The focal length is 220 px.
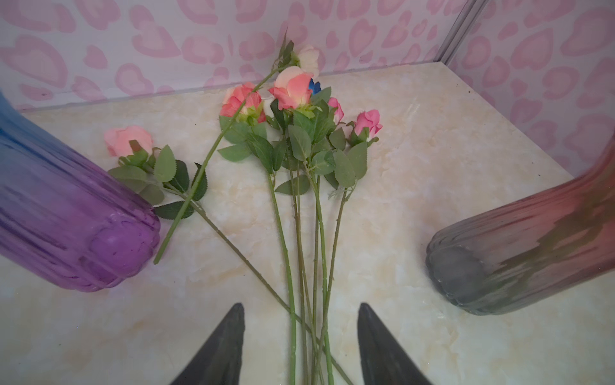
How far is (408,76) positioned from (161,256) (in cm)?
63.9

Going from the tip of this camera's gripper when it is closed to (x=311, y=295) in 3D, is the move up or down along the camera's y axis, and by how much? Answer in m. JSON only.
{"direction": "down", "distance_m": 0.066}

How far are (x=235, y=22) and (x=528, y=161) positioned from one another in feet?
2.051

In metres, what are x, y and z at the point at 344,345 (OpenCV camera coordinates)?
(0.050, 0.159, 0.238)

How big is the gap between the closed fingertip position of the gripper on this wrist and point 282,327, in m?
0.173

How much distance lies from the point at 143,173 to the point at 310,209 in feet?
0.769

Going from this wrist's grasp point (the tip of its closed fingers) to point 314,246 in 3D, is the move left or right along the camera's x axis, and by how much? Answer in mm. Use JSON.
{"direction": "right", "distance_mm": 21}

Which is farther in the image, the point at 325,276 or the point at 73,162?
the point at 325,276

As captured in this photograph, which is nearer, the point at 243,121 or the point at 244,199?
the point at 244,199

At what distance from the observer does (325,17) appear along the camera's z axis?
450 mm

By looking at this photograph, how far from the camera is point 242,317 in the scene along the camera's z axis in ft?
0.300

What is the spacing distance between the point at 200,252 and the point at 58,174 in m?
0.152

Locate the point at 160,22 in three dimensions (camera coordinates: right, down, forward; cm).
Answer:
(-23.4, -26.8, 36.3)

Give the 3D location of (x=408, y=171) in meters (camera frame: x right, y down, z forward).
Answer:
(0.194, -0.034, 0.382)

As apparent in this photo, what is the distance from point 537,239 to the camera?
18.2cm

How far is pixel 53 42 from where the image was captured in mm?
334

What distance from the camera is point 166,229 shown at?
28.3 cm

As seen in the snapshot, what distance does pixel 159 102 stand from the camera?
15.90 inches

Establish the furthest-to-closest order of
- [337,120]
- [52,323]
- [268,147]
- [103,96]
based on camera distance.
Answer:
[103,96] > [337,120] > [268,147] > [52,323]

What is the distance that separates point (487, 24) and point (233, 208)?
73.8 cm

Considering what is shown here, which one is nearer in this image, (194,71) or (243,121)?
(243,121)

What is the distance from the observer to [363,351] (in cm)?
8.7

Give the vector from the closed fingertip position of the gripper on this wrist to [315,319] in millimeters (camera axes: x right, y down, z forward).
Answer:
(19, 84, 150)

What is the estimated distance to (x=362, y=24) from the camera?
1.603ft

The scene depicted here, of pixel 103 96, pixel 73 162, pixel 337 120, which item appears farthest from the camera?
pixel 103 96

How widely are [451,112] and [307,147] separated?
390 mm

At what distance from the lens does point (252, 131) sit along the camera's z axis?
1.217 feet
